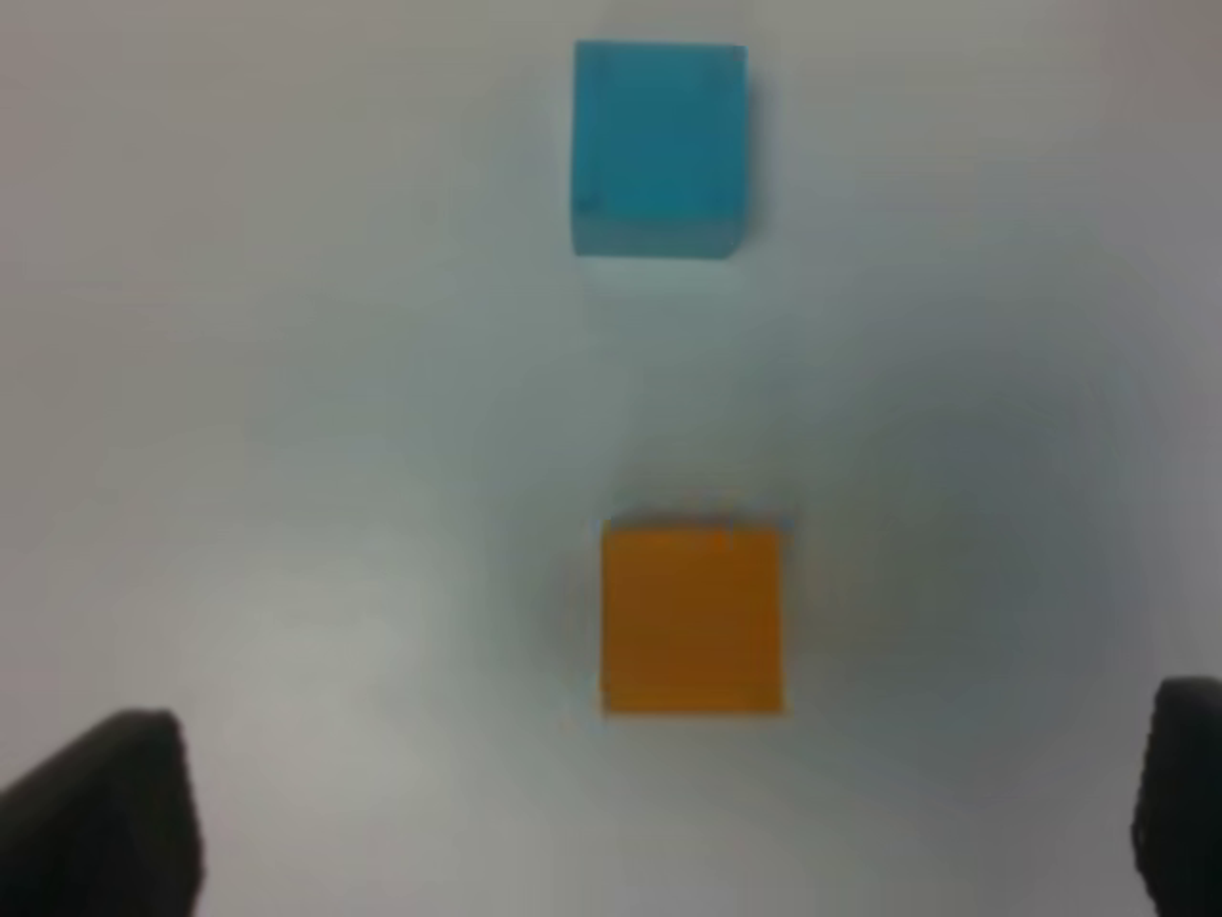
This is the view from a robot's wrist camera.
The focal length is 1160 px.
1. Let's figure out how wide the cyan-blue cube at (659,146) is. Round it. Reply in plain English.
About 4 cm, judging by the image.
2. If I drew a straight line from the orange cube at (692,616) to the cyan-blue cube at (659,146), how long would it be? Round it. Reply in plain English.
Estimated: 10 cm.
3. please estimate depth for the orange cube at (692,616)
Round it. Reply in plain English.
Maybe 25 cm.
